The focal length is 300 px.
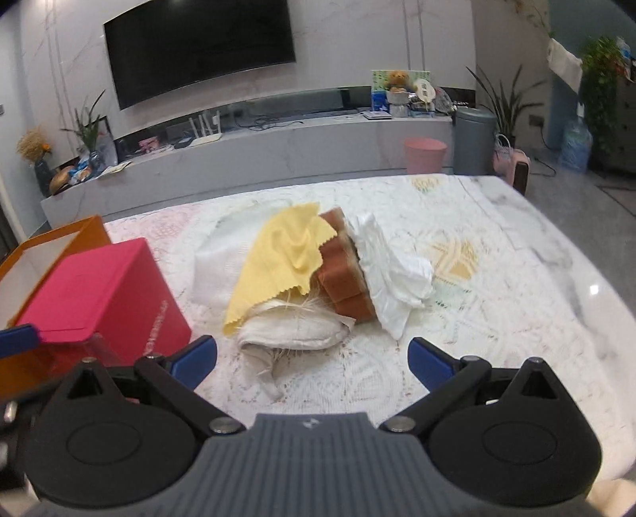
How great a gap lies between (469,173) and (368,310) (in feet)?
4.873

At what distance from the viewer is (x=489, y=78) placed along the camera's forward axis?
4.531 ft

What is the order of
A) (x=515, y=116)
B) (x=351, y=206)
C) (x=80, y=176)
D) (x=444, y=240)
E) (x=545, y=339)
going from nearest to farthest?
(x=545, y=339), (x=444, y=240), (x=351, y=206), (x=515, y=116), (x=80, y=176)

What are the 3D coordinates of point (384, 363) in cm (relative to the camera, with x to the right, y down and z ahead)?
(5.8, 7.8, 23.4)

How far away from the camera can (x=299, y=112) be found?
5.329 feet

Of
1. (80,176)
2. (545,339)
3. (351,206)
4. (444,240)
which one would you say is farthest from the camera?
(80,176)

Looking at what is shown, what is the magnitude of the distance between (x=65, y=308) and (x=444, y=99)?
192.0 cm

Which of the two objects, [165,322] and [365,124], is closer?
[165,322]

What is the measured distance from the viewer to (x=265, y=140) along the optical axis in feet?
4.854

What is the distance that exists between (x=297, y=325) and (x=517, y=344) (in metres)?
0.201

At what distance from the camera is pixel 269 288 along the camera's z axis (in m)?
0.243

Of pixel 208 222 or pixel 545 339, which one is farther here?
pixel 208 222

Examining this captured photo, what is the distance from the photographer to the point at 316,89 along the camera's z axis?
59.89 inches

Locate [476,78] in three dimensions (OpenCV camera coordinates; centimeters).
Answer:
(98.7, -115.5, 134.7)

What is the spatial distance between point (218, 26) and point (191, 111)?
1.885 feet

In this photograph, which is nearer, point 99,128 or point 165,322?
point 165,322

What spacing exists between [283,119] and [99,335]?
68.93 inches

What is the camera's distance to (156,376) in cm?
7.3

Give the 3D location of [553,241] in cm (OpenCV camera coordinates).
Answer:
(34.5, -4.0, 32.8)

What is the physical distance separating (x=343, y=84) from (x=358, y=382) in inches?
68.26

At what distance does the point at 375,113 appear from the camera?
1.519 metres

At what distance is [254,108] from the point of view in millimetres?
1592

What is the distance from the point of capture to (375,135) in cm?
146.6
